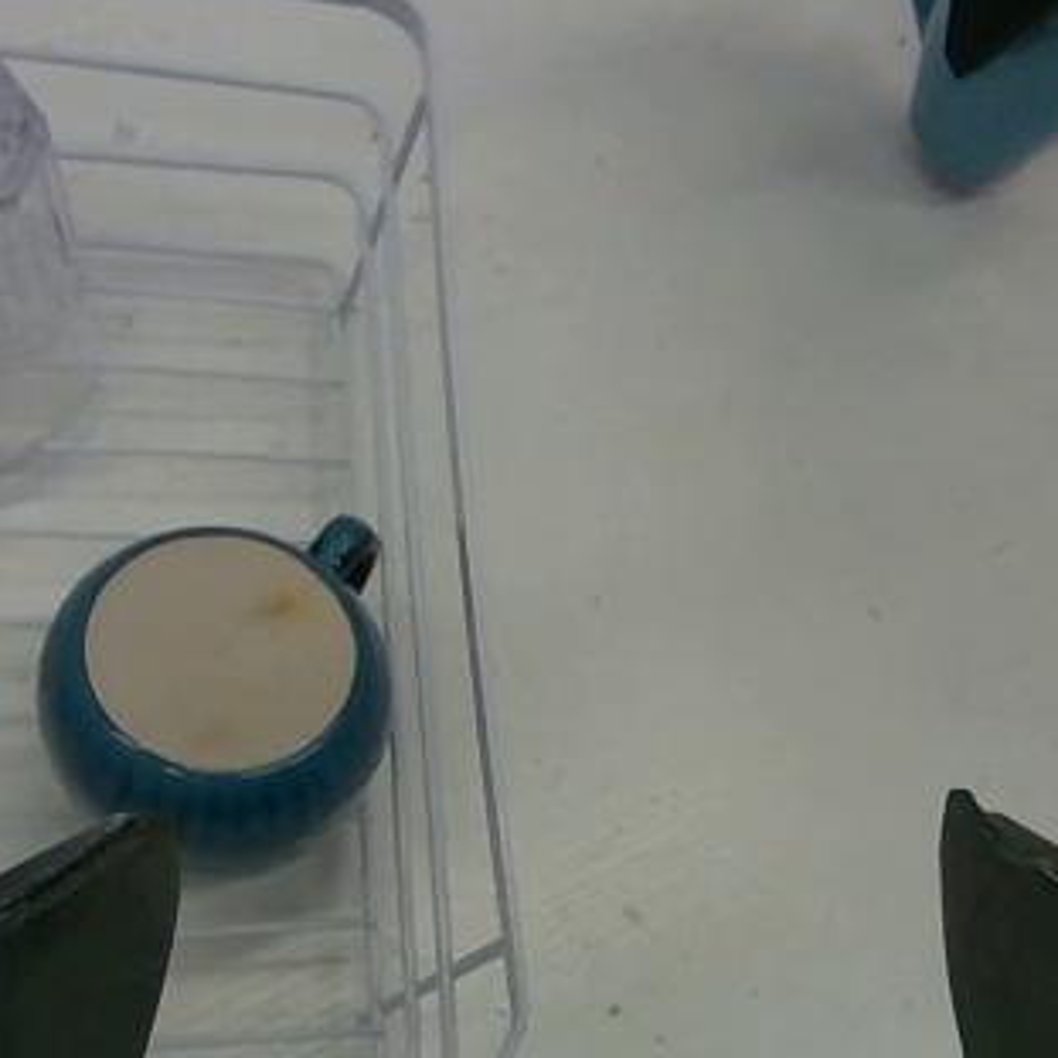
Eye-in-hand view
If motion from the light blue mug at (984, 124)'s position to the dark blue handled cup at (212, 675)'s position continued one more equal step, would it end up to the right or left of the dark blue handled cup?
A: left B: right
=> A: left
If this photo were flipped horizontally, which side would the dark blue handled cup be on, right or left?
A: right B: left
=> A: right
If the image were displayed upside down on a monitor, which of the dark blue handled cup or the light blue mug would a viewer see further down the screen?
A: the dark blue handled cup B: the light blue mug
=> B: the light blue mug
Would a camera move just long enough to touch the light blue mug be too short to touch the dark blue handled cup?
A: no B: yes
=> A: no
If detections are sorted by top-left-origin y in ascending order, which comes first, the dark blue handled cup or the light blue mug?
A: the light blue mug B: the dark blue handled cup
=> A: the light blue mug
